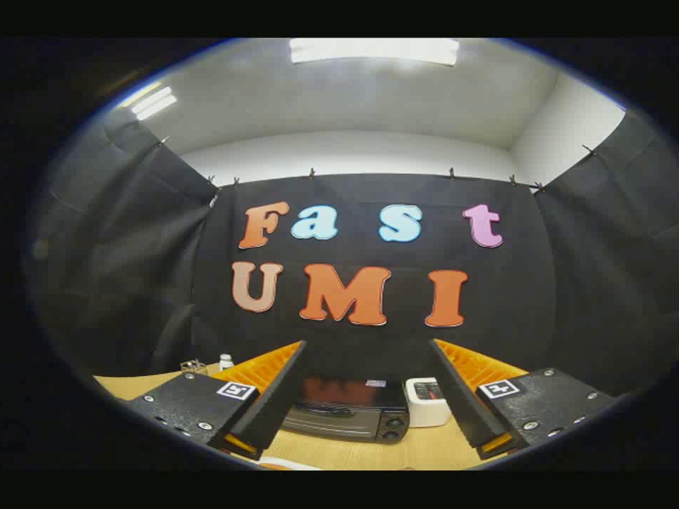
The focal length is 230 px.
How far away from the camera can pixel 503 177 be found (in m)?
1.901

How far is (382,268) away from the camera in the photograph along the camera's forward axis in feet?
2.740

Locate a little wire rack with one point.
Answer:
[194,366]

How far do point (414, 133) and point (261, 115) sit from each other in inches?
66.23

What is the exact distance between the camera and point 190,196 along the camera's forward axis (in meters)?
0.997

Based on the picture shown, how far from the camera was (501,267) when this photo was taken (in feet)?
2.450

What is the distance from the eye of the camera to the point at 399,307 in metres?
0.780

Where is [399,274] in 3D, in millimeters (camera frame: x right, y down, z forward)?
(218, 84, 816)

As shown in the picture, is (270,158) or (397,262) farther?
(270,158)

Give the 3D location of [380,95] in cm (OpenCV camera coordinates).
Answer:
(30.9, -177.3, 168.8)

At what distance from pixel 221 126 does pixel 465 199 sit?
266.7 cm

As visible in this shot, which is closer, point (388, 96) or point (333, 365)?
point (333, 365)

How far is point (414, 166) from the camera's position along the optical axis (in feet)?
6.489

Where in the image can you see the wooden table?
[421, 449]

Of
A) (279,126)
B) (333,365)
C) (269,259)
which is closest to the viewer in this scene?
(333,365)

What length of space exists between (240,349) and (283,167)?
1.846 metres

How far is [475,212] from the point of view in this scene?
0.846 metres

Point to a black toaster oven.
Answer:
[347,410]

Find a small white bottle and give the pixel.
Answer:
(226, 361)

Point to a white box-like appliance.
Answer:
(427,401)

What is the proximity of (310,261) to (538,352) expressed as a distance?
1049 mm

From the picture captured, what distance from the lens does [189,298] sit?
0.977 metres
